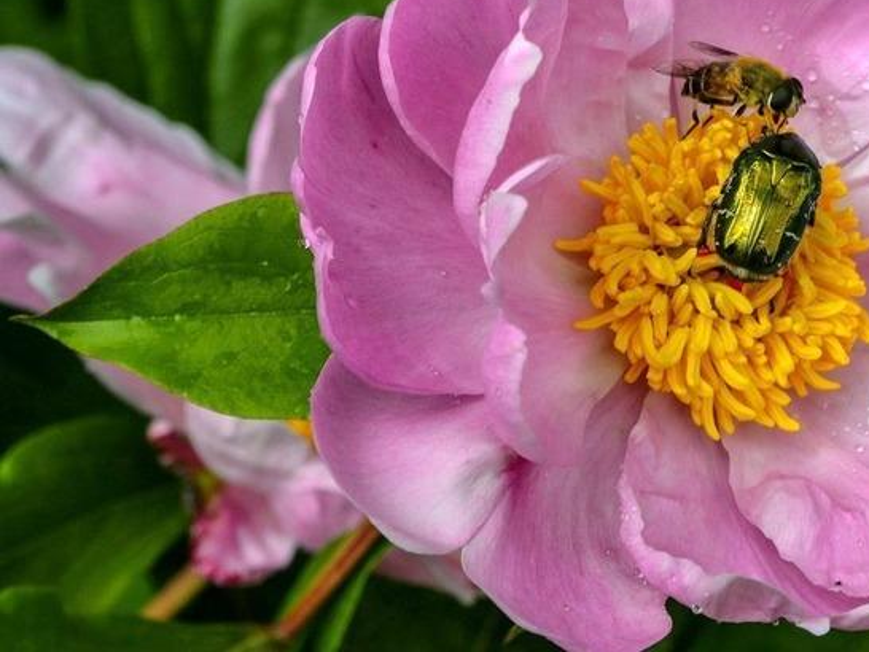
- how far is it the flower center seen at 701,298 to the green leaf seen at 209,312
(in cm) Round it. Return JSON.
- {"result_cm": 6}
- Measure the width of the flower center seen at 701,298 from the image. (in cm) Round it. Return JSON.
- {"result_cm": 4}
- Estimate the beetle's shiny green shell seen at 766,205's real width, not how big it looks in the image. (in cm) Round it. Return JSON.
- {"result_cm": 1}
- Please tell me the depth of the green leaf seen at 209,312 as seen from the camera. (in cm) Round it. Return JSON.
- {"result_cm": 27}
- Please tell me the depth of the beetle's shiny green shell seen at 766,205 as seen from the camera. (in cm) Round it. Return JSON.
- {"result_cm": 28}
